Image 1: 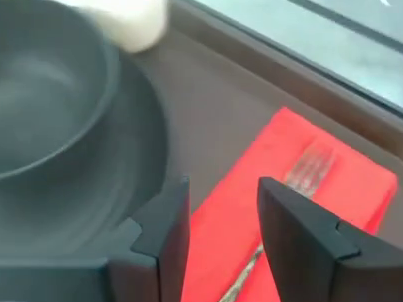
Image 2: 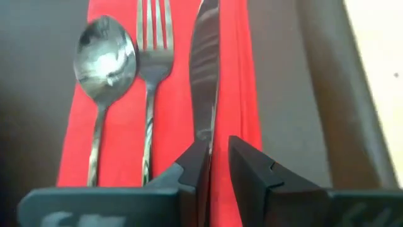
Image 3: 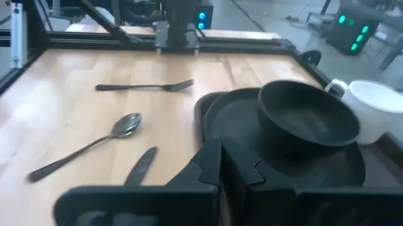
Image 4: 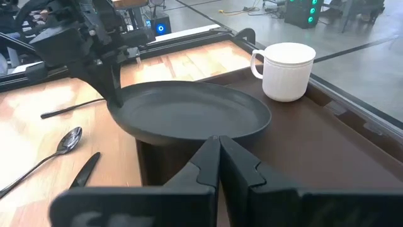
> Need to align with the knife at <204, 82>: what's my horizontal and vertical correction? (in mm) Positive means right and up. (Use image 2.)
[-8, 29]
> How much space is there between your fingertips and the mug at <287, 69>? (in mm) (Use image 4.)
298
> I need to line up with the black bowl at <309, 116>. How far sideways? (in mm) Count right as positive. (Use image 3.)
179
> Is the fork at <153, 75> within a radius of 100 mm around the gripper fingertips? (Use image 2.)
Yes.
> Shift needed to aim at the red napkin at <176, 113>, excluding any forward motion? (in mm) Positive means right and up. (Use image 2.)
[-26, 11]
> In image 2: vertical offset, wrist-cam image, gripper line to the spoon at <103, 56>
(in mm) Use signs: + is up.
44
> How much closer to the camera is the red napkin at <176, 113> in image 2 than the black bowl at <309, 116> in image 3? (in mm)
232
